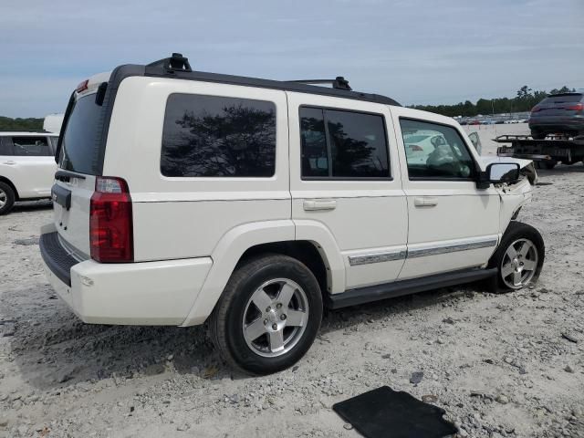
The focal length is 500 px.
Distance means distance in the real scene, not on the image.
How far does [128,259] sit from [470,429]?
216 centimetres

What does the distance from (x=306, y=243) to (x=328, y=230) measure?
19 cm

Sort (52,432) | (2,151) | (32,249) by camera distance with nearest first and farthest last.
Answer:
(52,432) → (32,249) → (2,151)

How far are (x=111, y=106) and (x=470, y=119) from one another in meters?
79.3

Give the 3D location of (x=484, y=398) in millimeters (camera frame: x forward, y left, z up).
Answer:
(3117, -1195, -1116)

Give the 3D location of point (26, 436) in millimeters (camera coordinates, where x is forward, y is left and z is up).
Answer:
(2789, 1476, -1212)

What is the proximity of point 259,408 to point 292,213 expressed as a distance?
1250 millimetres

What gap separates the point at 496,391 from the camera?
10.5 ft

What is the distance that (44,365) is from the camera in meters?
3.62

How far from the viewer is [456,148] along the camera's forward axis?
4.48 metres

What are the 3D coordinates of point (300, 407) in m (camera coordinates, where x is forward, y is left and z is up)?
(3.05, -0.05, -1.15)

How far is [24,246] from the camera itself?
7.36 m

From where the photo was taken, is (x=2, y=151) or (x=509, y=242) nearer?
(x=509, y=242)

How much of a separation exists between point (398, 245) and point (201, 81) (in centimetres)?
195

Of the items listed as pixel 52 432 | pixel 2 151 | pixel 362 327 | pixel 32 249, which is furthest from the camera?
pixel 2 151

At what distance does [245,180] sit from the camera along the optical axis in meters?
3.23

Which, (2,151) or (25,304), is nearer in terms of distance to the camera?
(25,304)

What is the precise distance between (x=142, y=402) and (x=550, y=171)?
51.2 feet

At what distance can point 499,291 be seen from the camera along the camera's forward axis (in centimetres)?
507

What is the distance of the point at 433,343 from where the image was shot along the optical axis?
155 inches

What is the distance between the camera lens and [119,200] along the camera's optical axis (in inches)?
111

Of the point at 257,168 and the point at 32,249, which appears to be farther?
the point at 32,249

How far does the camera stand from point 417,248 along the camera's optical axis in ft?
13.4
